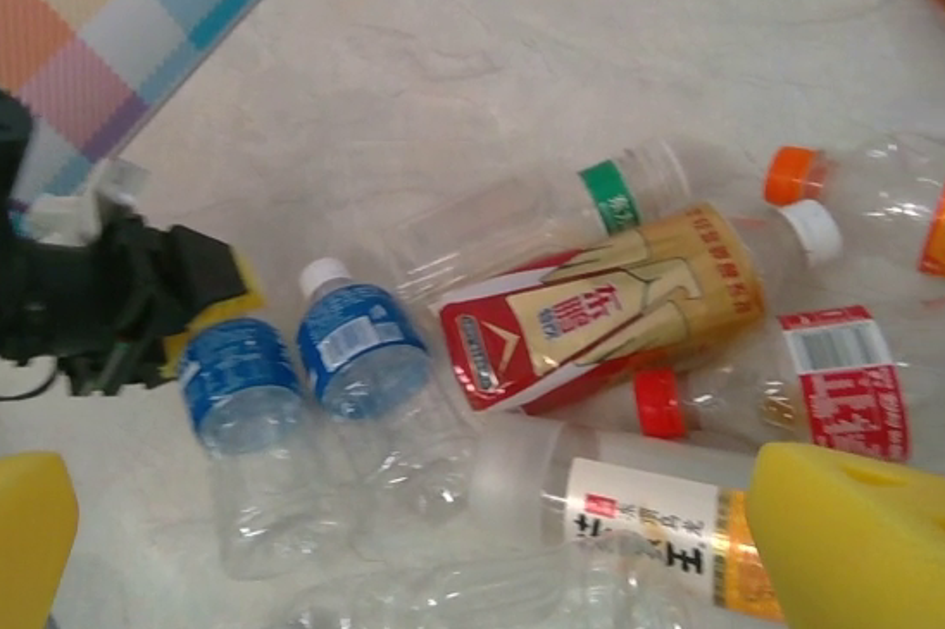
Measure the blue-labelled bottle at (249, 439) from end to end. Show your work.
Actual span ≈ 13.3 cm
Edges: (210, 328), (295, 565)
Span in the image = √((295 - 210)² + (565 - 328)²) = 252 px
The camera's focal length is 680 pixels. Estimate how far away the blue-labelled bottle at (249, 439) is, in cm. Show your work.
Depth = focal length · actual span / span in the image = 680 · 13.3 / 252 = 35.9 cm
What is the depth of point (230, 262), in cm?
38.2
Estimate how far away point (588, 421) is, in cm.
32.3
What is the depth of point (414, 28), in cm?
57.2
